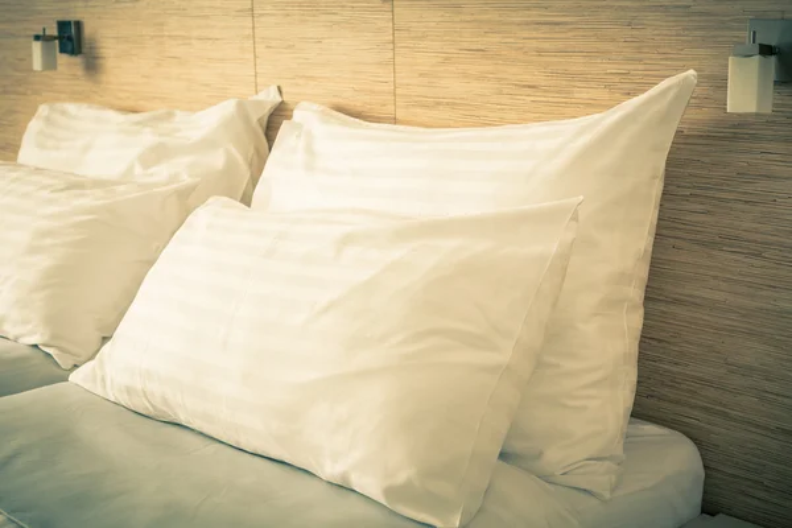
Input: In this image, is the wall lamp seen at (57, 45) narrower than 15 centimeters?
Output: Yes.
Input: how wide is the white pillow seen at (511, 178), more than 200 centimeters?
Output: No.
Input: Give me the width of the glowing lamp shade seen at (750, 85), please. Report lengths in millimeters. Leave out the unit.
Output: 76
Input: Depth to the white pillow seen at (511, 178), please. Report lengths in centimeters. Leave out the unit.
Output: 231.2
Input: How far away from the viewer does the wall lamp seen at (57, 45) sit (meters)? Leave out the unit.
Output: 3.849
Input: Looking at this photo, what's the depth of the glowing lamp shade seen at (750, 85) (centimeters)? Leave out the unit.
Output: 216.8
